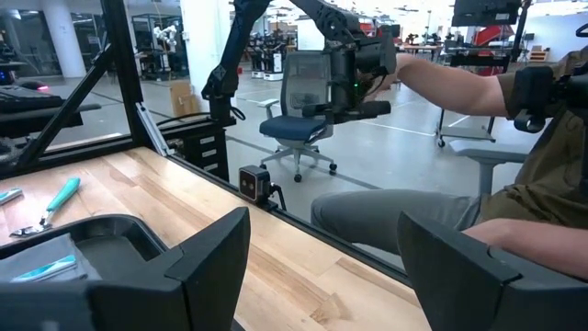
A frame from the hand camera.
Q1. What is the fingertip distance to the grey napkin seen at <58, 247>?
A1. 38cm

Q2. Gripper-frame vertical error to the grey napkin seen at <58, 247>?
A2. down: 15cm

